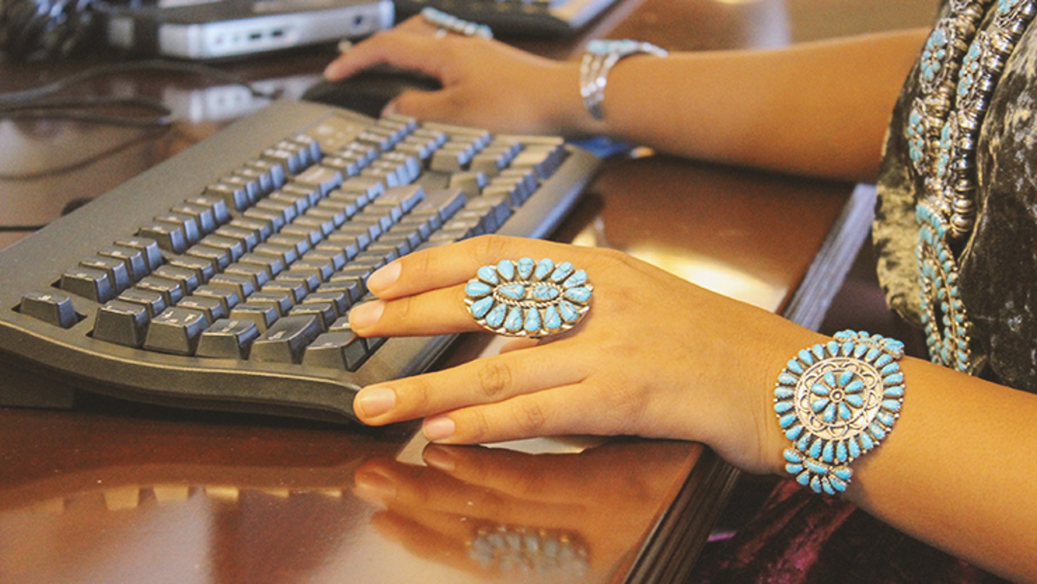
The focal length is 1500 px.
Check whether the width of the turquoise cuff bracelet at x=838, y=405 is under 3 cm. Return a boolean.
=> false
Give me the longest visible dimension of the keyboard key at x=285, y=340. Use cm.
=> Estimated 2.8 cm.
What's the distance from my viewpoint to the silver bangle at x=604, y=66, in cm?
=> 86.2 cm from the camera.
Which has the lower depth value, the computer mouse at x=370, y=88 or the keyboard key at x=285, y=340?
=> Looks like the keyboard key.
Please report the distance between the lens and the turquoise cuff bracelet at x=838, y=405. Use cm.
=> Maybe 56.9 cm.
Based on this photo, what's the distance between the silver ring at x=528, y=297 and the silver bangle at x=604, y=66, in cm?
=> About 32.4 cm.
